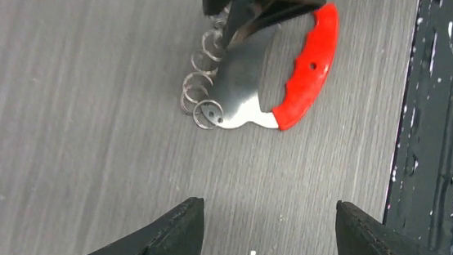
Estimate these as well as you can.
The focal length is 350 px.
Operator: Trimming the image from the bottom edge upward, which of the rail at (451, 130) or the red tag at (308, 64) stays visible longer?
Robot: the red tag
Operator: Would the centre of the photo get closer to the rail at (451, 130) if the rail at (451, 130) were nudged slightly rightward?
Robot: no
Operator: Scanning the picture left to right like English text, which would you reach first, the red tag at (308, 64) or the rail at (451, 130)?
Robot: the red tag
